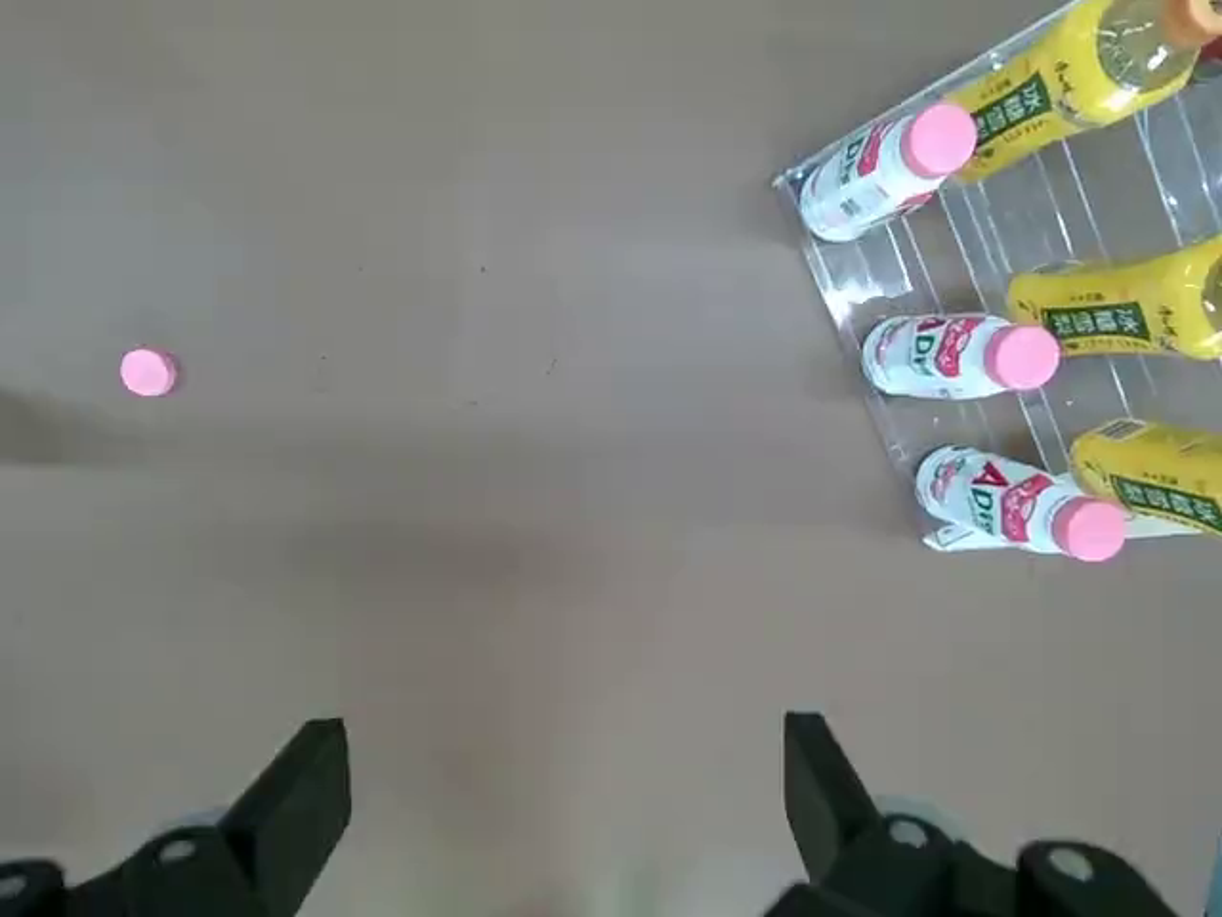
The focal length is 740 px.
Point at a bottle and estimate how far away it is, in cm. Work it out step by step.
Location: (888, 170)
Opposite edges: (866, 128), (908, 209)
Size in pixels = √((908 − 866)² + (209 − 128)²) = 91 px
True size ≈ 5.9 cm
Distance = focal length × true size / size in pixels = 740 × 5.9 / 91 = 48.0 cm
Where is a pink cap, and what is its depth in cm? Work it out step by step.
Location: (940, 138)
Opposite edges: (915, 117), (964, 166)
Size in pixels = √((964 − 915)² + (166 − 117)²) = 69 px
True size ≈ 4.0 cm
Distance = focal length × true size / size in pixels = 740 × 4.0 / 69 = 42.9 cm
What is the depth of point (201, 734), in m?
0.670
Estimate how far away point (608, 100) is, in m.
0.598
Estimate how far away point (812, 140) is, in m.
0.606
